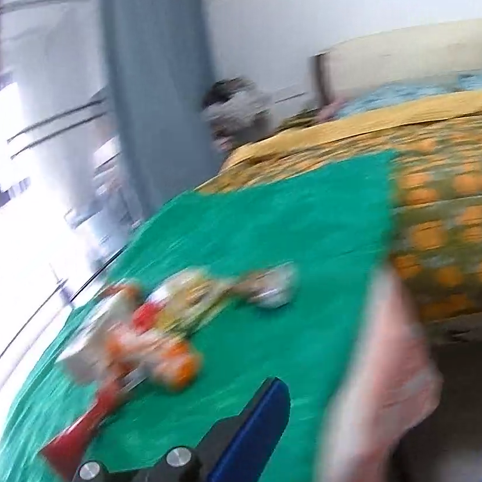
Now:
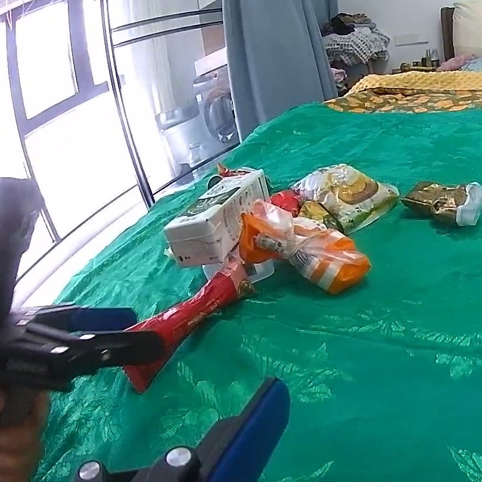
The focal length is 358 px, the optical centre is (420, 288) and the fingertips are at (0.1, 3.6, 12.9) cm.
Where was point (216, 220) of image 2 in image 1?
[89, 348]
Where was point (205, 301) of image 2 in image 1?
[97, 410]
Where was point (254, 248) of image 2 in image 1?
[124, 362]
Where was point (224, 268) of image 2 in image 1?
[103, 384]
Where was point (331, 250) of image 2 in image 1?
[166, 357]
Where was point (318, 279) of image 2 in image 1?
[161, 382]
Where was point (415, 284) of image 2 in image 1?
[236, 369]
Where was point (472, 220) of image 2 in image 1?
[280, 301]
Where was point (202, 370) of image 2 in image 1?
[104, 462]
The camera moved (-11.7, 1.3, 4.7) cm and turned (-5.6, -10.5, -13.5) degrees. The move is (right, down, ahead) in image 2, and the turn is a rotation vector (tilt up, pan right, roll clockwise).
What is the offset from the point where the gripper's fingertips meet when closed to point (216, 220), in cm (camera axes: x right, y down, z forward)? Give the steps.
In image 1: (89, 348)
Lens distortion: too large to triangulate
Depth by eye ≈ 23.2 cm
Right of the camera ≈ -15.2 cm
Down from the camera ≈ -5.1 cm
From the fingertips = (right, down, depth) − fingertips = (-15.2, -5.1, 23.2) − (0.1, 3.6, 12.9) = (-15.3, -8.7, 10.3) cm
Between the fingers? no
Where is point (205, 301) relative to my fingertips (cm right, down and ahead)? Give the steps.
In image 1: (97, 410)
Lens distortion: too large to triangulate
Depth by eye ≈ 21.8 cm
Right of the camera ≈ -15.1 cm
Down from the camera ≈ 0.9 cm
From the fingertips = (right, down, depth) − fingertips = (-15.1, 0.9, 21.8) − (0.1, 3.6, 12.9) = (-15.2, -2.7, 8.9) cm
Between the fingers? no
